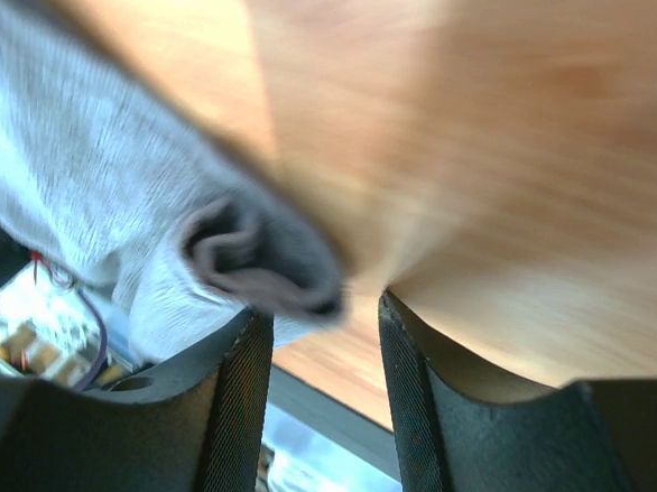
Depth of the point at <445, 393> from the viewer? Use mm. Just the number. 65
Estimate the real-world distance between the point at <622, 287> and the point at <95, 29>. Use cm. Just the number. 14.8
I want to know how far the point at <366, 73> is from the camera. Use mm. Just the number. 84
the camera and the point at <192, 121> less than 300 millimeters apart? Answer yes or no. Yes
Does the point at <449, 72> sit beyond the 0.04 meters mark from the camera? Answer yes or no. Yes
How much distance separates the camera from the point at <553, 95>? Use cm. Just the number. 6.8
